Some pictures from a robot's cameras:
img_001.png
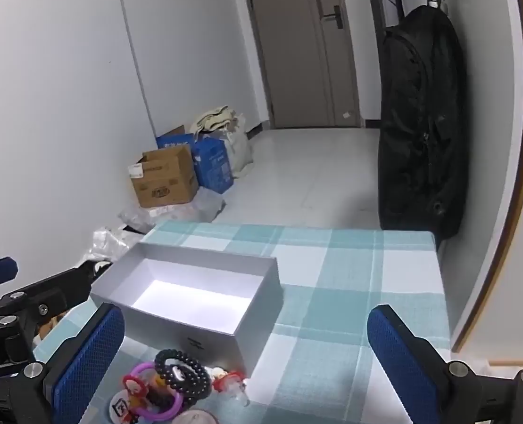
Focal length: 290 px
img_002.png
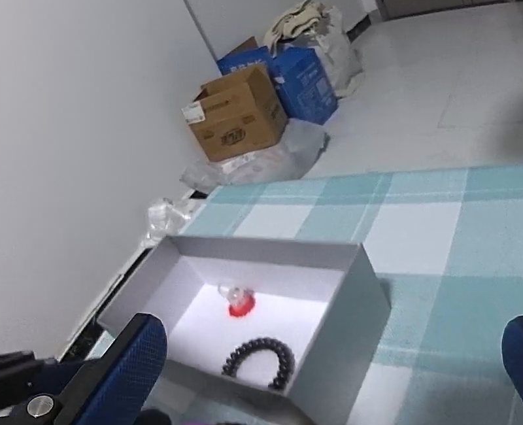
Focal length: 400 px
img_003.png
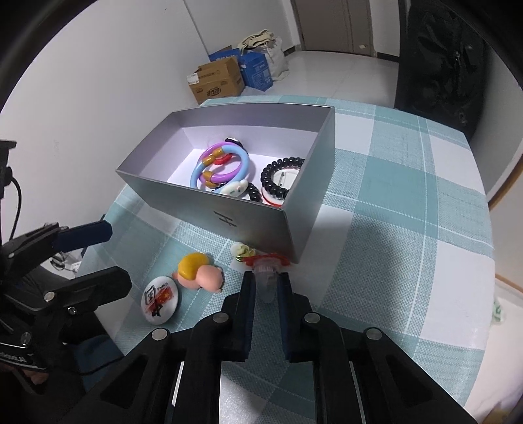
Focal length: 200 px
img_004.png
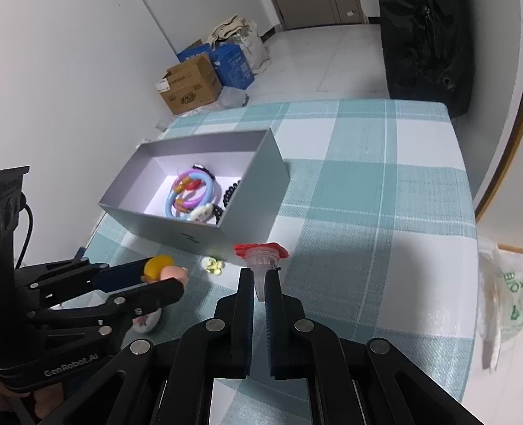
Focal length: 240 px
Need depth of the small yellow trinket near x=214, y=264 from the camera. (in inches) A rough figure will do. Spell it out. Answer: Eight inches
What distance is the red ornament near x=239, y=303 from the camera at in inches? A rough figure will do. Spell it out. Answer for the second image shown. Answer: Twelve inches
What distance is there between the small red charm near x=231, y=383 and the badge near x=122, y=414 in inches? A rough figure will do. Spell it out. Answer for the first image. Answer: Four inches
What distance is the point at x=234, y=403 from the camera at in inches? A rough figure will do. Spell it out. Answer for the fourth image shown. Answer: Five inches
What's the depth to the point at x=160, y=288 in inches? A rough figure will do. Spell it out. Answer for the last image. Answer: Six inches
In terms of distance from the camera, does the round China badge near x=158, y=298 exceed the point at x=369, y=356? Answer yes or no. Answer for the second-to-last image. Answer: Yes
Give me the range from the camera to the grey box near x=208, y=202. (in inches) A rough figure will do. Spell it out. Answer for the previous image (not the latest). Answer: Four inches
